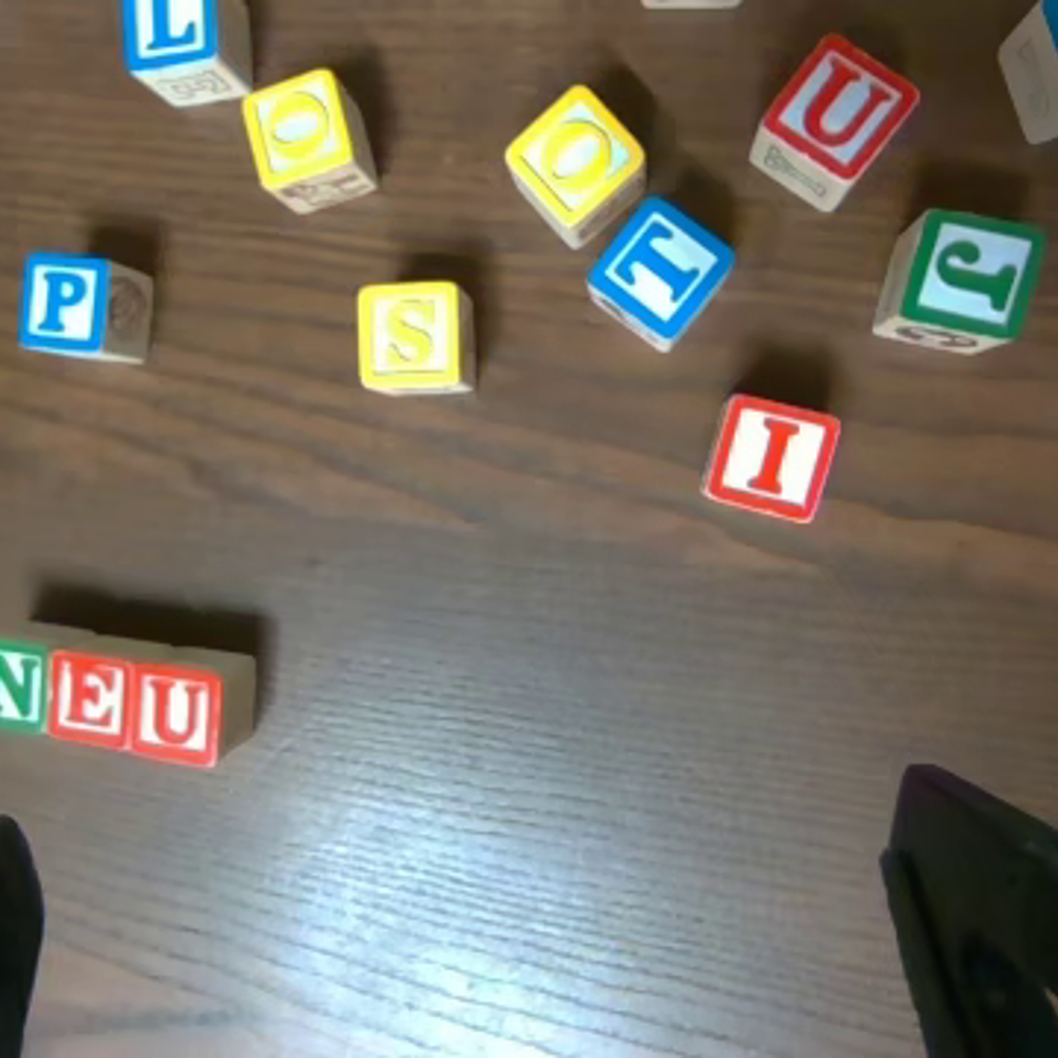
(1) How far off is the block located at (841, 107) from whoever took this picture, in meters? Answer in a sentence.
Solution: From where the picture was taken, the block located at (841, 107) is about 0.252 meters away.
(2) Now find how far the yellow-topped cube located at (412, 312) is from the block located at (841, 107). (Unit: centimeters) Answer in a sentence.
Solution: The real-world distance between the block located at (841, 107) and the yellow-topped cube located at (412, 312) is approximately 12.8 centimeters.
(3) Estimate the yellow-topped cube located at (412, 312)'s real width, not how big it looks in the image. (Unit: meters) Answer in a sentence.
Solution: A grasp on the yellow-topped cube located at (412, 312) requires a jaw opening of about 0.033 meters.
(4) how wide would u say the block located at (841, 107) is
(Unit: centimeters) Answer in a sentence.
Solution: The real width of the block located at (841, 107) is roughly 3.1 centimeters.
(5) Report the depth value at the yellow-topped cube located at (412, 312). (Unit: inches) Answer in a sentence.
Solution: Along the camera's viewing axis, the yellow-topped cube located at (412, 312) is 11.0 inches out.
